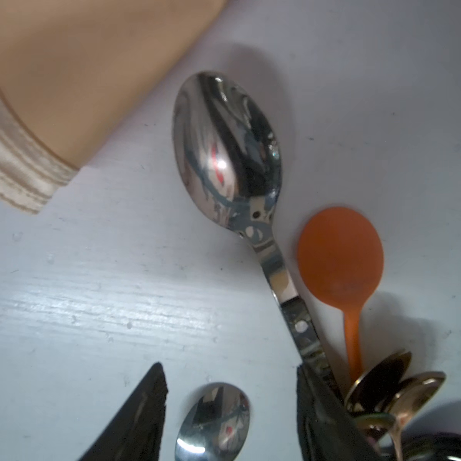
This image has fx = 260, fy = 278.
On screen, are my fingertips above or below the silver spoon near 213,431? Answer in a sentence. The fingertips appear above the silver spoon near 213,431 in the 2D image.
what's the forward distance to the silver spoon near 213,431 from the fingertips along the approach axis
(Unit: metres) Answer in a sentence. Measured along the approach axis, the fingertips are short of the silver spoon near 213,431 by 0.019m.
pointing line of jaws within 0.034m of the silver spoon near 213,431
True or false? false
